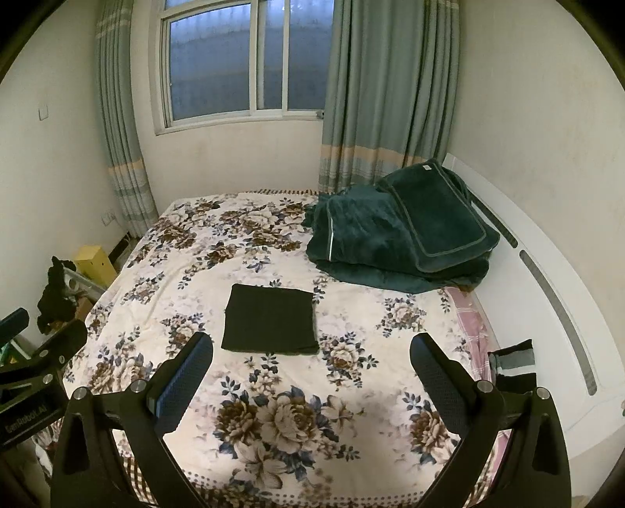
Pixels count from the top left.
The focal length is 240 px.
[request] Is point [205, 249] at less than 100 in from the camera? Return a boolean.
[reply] true
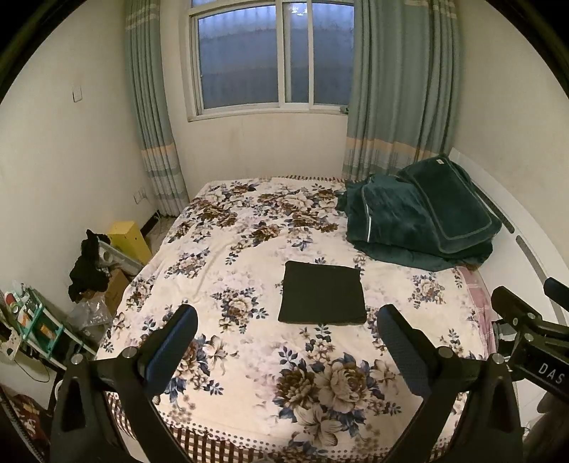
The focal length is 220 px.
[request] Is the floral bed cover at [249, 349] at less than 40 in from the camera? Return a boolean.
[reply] true
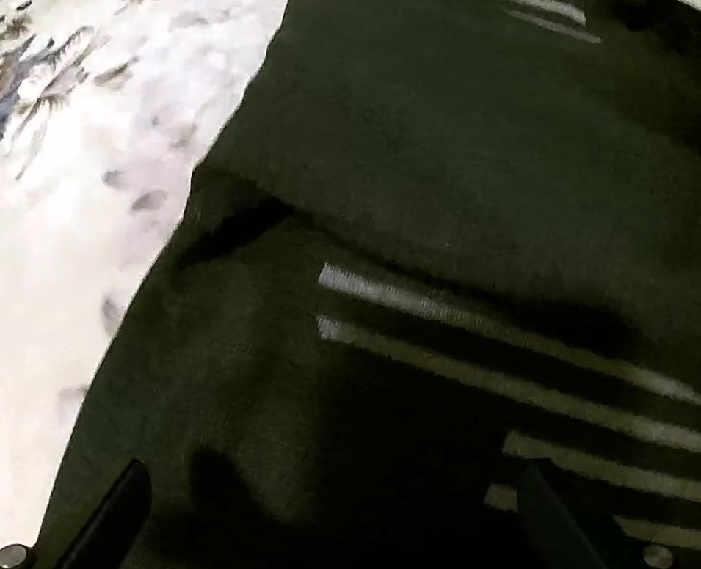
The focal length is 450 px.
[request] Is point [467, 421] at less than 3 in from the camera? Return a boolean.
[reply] false
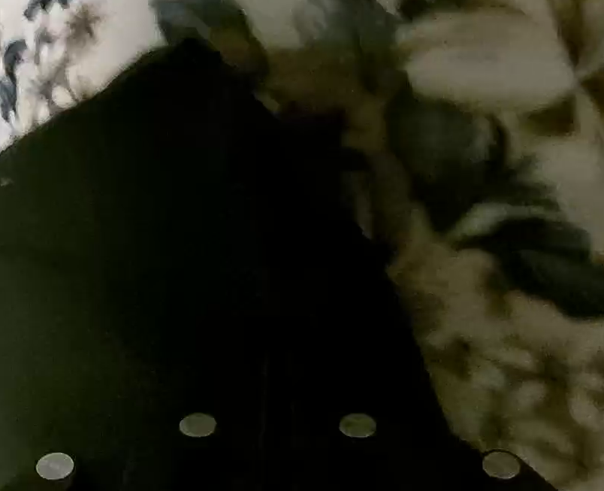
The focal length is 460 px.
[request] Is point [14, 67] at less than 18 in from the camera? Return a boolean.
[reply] true
